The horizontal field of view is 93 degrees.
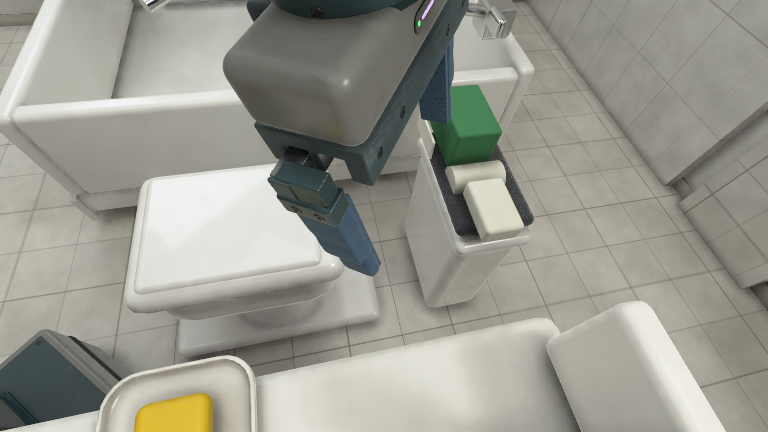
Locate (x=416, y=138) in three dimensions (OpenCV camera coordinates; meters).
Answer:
(0.118, -0.282, 1.325)

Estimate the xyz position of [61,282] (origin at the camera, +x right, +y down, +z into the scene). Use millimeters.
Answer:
(-1096, 226, 1237)

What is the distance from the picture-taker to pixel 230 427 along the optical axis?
32.4 cm

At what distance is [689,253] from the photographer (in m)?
1.483

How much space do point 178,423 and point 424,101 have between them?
322 mm

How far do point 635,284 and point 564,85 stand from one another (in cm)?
115.1

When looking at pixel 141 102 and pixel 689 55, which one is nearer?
pixel 141 102

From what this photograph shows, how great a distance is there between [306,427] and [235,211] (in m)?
0.641

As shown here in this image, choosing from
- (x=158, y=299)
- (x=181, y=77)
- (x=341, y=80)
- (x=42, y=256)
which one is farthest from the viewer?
(x=181, y=77)

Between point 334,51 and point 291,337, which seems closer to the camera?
point 334,51

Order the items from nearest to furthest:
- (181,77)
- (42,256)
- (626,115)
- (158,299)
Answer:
(158,299) < (42,256) < (181,77) < (626,115)

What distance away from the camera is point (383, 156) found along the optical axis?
0.443 ft

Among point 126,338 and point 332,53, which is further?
point 126,338

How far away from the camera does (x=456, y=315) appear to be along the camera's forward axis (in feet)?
4.189

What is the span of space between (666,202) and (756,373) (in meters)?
0.704

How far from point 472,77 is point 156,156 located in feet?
3.355

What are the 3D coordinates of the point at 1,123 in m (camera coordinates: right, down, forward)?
(-0.983, -0.238, 0.936)

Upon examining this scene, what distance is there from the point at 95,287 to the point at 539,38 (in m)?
2.539

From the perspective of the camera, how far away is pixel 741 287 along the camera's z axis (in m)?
1.407

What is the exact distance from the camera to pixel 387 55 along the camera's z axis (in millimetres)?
113

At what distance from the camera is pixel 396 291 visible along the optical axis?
130.7 centimetres

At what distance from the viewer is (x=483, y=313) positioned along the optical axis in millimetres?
1288

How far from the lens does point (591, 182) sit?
164.5cm
